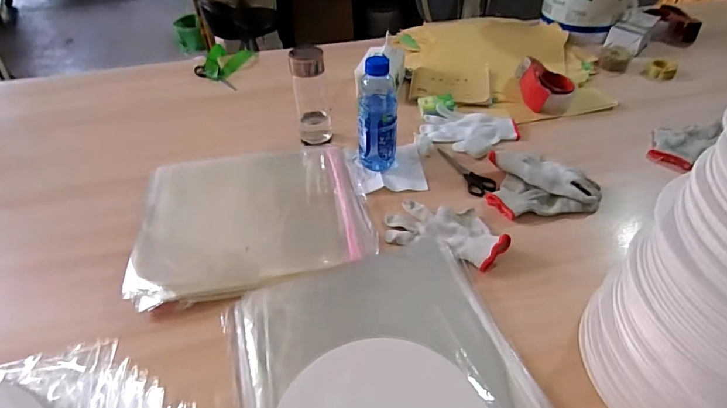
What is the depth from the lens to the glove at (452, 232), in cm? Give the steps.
Edge pixels: (387, 215), (505, 250)
Physical size parallel to the image plane ~ 19.5 cm
Apparent size = sqrt((505 - 387)**2 + (250 - 215)**2) = 123 px
Focal length ~ 430 px
Distance from the camera = focal length * physical size / apparent size = 430 * 19.5 / 123 = 68.2 cm
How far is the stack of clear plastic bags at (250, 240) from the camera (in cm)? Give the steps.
Edge pixels: (122, 279), (378, 236)
Physical size parallel to the image plane ~ 43.5 cm
Apparent size = sqrt((378 - 122)**2 + (279 - 236)**2) = 260 px
Distance from the camera = focal length * physical size / apparent size = 430 * 43.5 / 260 = 71.9 cm
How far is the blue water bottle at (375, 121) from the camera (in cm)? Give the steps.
Edge pixels: (378, 54), (378, 172)
Physical size parallel to the image plane ~ 20.9 cm
Apparent size = 172 - 54 = 118 px
Distance from the camera = focal length * physical size / apparent size = 430 * 20.9 / 118 = 76.2 cm
